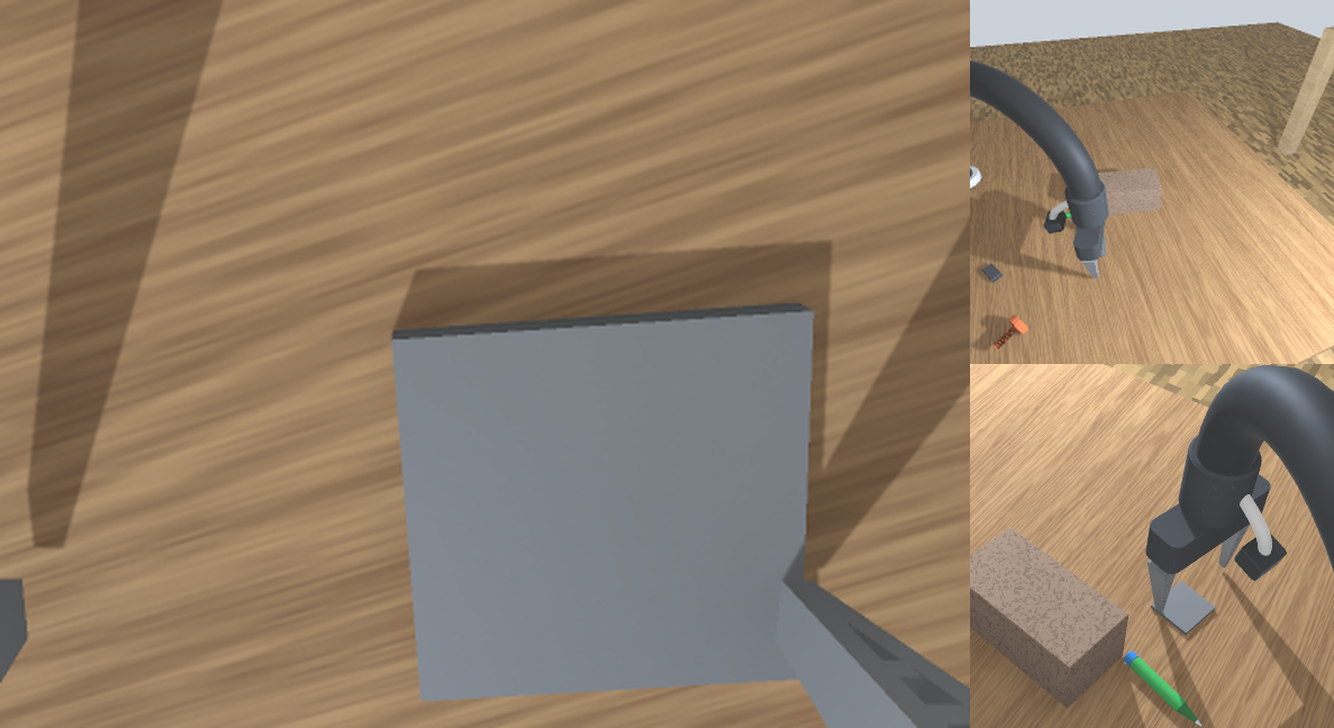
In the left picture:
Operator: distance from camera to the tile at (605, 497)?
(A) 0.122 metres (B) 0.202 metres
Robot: A
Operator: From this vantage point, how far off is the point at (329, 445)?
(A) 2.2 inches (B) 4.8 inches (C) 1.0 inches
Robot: B
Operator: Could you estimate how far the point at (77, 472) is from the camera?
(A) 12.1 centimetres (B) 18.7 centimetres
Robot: A
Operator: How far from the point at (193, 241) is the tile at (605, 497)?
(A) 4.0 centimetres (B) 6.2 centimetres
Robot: B
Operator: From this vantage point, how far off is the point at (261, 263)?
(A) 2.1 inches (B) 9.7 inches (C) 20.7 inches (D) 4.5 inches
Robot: D
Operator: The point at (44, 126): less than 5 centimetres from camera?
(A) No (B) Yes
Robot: A
